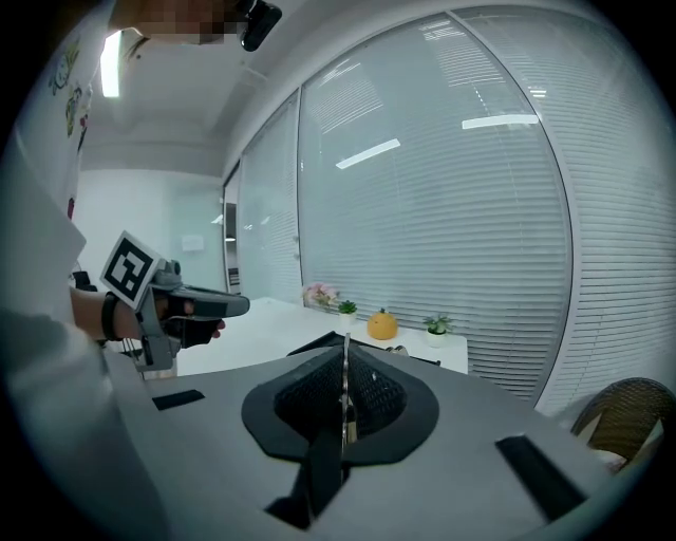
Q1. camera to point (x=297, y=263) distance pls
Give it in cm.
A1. Roughly 86.4 centimeters

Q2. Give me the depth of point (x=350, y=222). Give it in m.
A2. Roughly 0.636 meters

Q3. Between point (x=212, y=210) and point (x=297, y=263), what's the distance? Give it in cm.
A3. Roughly 244.5 centimeters

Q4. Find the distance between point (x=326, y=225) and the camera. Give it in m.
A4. Roughly 0.720 meters

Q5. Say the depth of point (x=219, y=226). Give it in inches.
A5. Roughly 87.9 inches

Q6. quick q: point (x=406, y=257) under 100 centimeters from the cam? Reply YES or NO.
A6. YES

